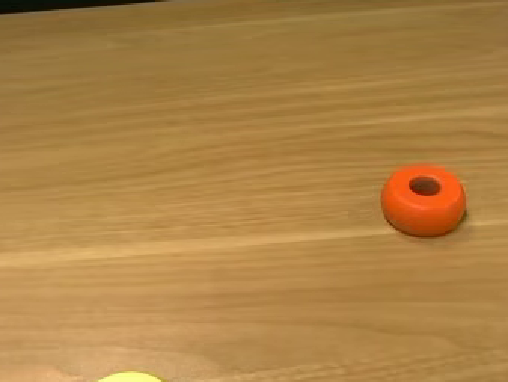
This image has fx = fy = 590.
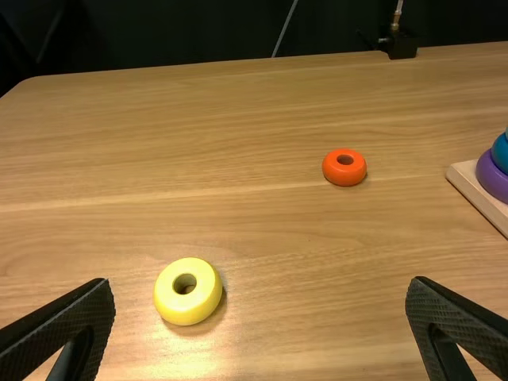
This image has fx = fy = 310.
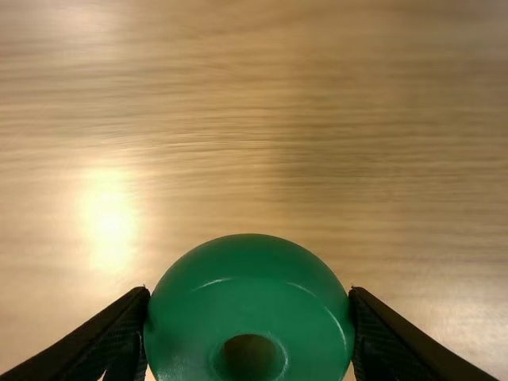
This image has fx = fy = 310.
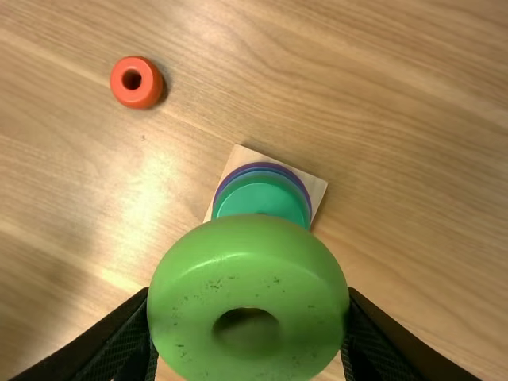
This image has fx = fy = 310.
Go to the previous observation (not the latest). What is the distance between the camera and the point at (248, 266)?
About 0.074 metres.
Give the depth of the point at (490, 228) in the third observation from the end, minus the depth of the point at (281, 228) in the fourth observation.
0.180 metres.
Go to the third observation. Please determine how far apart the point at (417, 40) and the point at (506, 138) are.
About 0.078 metres.
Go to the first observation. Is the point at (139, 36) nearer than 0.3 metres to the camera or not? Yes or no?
No.
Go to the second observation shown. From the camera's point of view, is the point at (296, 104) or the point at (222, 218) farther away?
The point at (296, 104).
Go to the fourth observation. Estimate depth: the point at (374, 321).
About 0.068 metres.
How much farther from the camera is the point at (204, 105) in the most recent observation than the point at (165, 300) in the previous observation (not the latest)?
0.193 metres.
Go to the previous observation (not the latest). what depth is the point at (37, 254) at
About 0.192 metres.
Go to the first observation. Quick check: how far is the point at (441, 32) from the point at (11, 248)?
About 0.377 metres.
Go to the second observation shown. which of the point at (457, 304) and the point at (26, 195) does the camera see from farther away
The point at (26, 195).
